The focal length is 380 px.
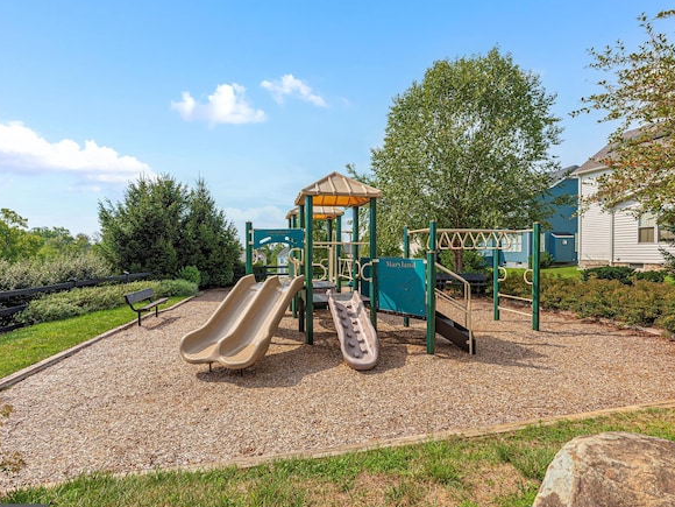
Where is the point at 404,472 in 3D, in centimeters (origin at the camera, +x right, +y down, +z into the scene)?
(53, 174, 301)

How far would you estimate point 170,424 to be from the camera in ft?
13.3

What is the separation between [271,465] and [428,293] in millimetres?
4318

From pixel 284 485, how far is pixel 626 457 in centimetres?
223

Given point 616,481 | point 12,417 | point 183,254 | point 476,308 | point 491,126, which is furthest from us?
point 183,254

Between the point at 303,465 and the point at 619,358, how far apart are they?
20.5ft

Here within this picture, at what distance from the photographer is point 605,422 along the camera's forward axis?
13.2 feet

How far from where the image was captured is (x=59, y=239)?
58632 millimetres

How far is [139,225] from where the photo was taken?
16.9 meters

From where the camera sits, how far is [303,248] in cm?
866

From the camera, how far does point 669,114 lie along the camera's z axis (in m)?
7.64

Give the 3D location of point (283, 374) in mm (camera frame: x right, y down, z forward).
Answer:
(-822, 1832, 5683)

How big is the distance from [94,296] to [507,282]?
1335cm

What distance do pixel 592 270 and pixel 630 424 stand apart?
13.7 meters

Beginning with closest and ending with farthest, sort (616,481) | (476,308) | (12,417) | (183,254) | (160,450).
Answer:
(616,481)
(160,450)
(12,417)
(476,308)
(183,254)

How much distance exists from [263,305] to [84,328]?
4.92 metres

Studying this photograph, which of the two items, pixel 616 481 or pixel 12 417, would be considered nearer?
pixel 616 481

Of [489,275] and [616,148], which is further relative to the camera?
[489,275]

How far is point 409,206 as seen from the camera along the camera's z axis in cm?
1400

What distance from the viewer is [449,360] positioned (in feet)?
21.1

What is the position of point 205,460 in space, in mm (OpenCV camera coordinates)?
(-1186, 1857, 3350)

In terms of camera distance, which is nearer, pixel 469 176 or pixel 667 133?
pixel 667 133

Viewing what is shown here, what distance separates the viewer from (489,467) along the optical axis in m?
3.09
